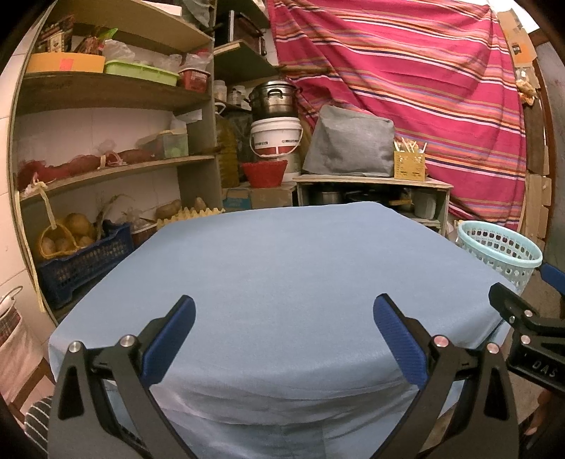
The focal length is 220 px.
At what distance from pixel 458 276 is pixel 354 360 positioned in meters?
0.23

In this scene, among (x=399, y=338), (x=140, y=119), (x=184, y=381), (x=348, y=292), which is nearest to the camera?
(x=399, y=338)

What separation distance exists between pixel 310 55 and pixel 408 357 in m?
1.58

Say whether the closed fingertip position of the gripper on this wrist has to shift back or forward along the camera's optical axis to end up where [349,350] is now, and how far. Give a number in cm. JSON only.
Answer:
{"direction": "forward", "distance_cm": 5.0}

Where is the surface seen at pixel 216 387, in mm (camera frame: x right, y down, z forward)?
(-61, 142, 155)

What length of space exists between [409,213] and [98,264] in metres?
1.30

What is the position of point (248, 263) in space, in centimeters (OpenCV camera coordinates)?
(-5.8, 5.4, 36.3)

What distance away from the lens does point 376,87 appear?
99.3 cm

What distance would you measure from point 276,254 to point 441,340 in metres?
0.34

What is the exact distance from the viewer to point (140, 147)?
27.97 inches

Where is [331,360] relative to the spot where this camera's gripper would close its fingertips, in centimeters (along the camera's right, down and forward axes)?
(4.5, 8.4, 4.1)

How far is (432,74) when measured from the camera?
0.85 metres

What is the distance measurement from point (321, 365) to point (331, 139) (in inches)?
40.82

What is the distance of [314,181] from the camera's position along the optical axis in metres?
0.98

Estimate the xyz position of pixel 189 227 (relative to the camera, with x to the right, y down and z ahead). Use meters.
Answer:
(-0.270, -0.012, 0.587)

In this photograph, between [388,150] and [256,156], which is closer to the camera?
[388,150]

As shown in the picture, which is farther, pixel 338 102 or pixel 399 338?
pixel 338 102

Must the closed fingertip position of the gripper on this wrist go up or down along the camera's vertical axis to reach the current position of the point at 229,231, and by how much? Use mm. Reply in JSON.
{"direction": "up", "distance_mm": 37}

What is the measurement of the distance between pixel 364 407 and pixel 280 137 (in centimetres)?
118.4

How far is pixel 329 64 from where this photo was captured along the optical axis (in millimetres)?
1045

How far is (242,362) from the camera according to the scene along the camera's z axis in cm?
17.7

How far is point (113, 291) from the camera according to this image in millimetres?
285

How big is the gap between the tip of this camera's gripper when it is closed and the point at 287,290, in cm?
16.0

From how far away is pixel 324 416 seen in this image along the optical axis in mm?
173

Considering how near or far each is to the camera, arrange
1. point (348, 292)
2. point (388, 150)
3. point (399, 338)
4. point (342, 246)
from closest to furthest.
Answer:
point (399, 338) → point (348, 292) → point (342, 246) → point (388, 150)

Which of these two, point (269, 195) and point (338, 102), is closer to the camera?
point (269, 195)

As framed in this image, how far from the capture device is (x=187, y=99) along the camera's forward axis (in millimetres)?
773
